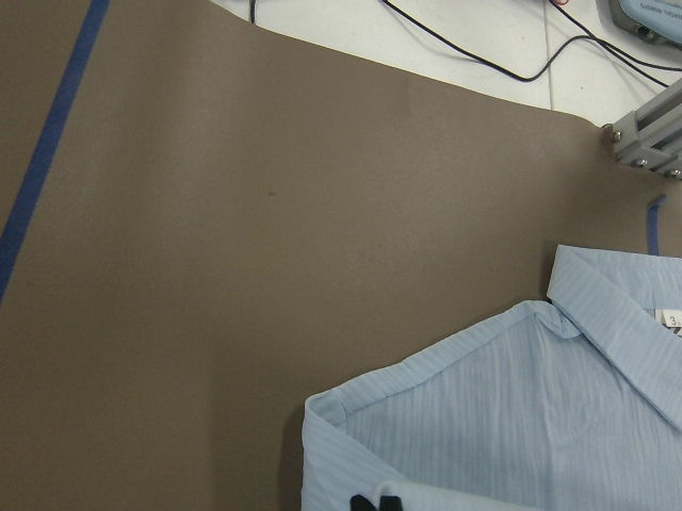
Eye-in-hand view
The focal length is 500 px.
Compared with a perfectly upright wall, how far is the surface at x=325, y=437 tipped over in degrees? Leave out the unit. 59
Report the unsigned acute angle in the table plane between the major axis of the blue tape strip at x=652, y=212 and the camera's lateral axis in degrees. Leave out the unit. 72
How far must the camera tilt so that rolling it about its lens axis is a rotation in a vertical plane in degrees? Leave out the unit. 64
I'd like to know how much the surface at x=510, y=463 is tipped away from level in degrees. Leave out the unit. 1
